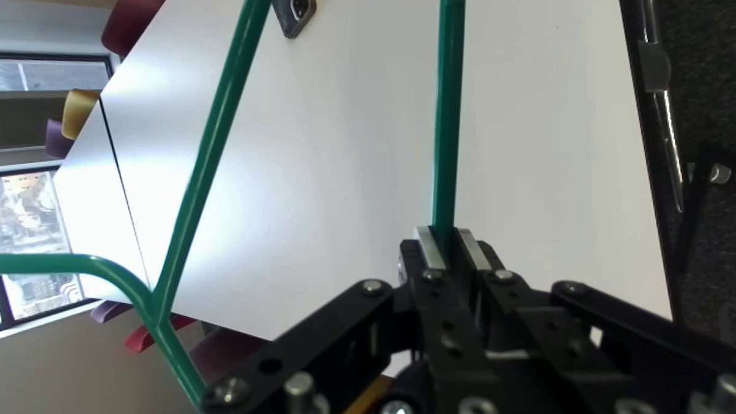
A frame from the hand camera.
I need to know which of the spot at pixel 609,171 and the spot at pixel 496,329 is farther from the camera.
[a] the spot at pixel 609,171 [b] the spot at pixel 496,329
[a] the spot at pixel 609,171

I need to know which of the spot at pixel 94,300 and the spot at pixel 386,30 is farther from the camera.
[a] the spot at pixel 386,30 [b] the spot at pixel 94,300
[b] the spot at pixel 94,300

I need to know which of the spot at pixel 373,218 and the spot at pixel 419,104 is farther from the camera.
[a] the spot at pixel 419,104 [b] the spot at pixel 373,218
[b] the spot at pixel 373,218

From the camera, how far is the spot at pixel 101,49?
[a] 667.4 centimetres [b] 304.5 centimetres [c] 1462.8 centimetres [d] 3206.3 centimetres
[b] 304.5 centimetres

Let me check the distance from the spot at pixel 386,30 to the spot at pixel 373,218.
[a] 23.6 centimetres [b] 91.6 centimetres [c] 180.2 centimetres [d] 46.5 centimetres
[a] 23.6 centimetres

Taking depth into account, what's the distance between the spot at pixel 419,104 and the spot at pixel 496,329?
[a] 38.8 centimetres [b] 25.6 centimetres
[a] 38.8 centimetres

